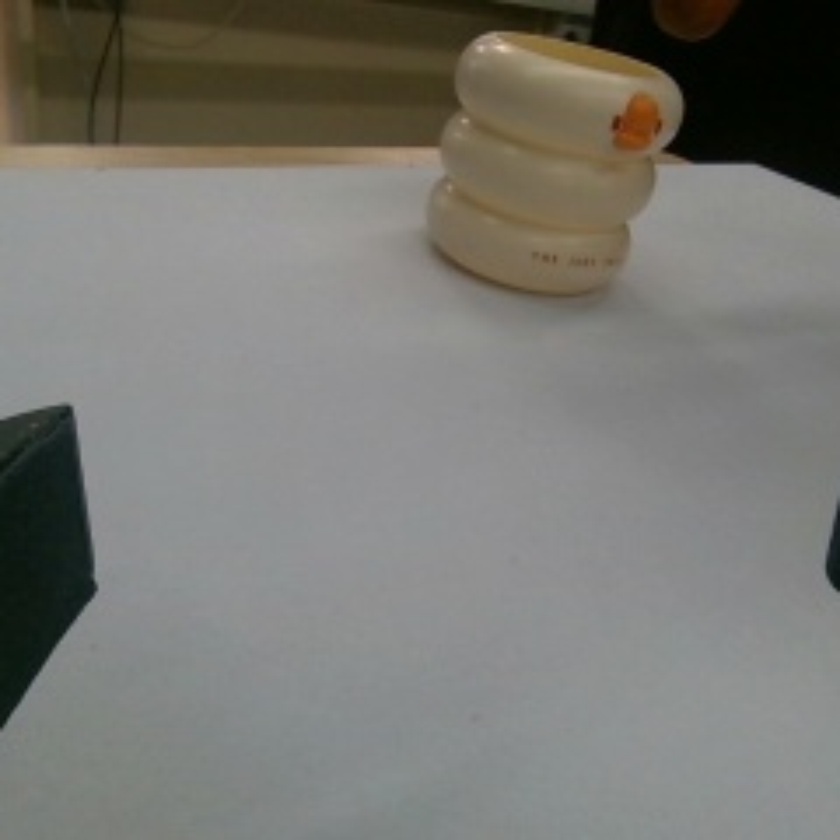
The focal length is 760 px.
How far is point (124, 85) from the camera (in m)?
1.456
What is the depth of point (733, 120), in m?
0.955
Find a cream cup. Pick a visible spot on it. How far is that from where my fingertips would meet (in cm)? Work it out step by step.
Where the fingertips would meet: pixel (445, 433), depth ≈ 11.2 cm
Cream cup: pixel (582, 194), depth ≈ 32.9 cm
Ahead = object depth - fingertip depth = 32.9 - 11.2 = 21.7 cm
Right of the fingertips ≈ 7.9 cm
Down from the fingertips ≈ -10.0 cm
Distance = sqrt(ahead^2 + right^2 + down^2) = sqrt(21.7^2 + 7.9^2 + (-10.0)^2) = 25.2 cm
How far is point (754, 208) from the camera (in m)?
0.554
